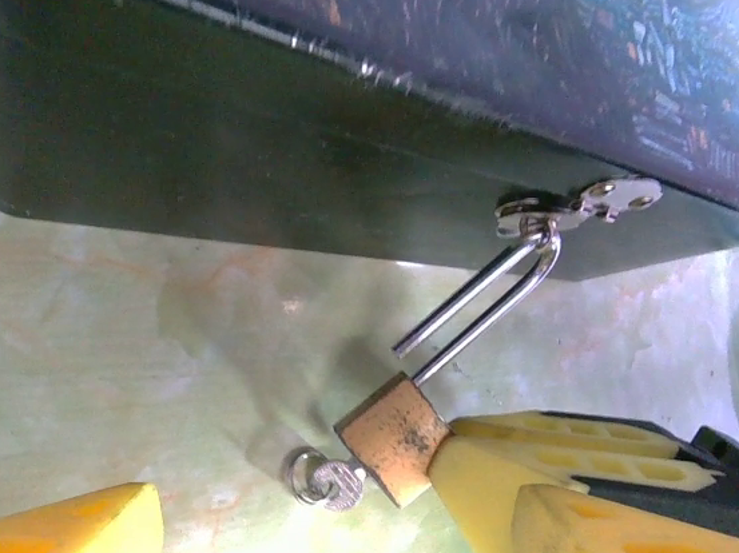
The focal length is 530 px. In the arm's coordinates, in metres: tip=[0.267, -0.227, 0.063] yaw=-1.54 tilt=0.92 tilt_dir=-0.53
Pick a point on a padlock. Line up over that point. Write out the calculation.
Padlock: at (393, 442)
Where the gripper would land: (225, 463)
Error right in the image ≈ 0.040 m
Error up in the image ≈ 0.006 m
Image right, in the arm's axes = (cos(yaw), sin(yaw)) = (cos(-1.54), sin(-1.54)) = (0.031, -1.000)
Image up, in the arm's axes = (-sin(yaw), cos(yaw)) = (1.000, 0.031)
Move = error right × image right + error up × image up = 0.040 × (0.031, -1.000) + 0.006 × (1.000, 0.031) = (0.007, -0.040) m
Goal = tip + move = (0.267, -0.227) + (0.007, -0.040) = (0.274, -0.267) m
Length of the move = √(0.007² + (-0.040)²) = 0.041 m
Lined up before moving (within 0.02 m)? 0.041 ≥ 0.02, so no
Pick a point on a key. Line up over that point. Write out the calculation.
Key: at (328, 481)
Where the gripper would land: (225, 463)
Error right in the image ≈ 0.031 m
Error up in the image ≈ -0.005 m
Image right, in the arm's axes = (cos(yaw), sin(yaw)) = (cos(-1.54), sin(-1.54)) = (0.031, -1.000)
Image up, in the arm's axes = (-sin(yaw), cos(yaw)) = (1.000, 0.031)
Move = error right × image right + error up × image up = 0.031 × (0.031, -1.000) + (-0.005) × (1.000, 0.031) = (-0.004, -0.031) m
Goal = tip + move = (0.267, -0.227) + (-0.004, -0.031) = (0.263, -0.258) m
Length of the move = √((-0.004)² + (-0.031)²) = 0.031 m
Lined up before moving (within 0.02 m)? 0.031 ≥ 0.02, so no
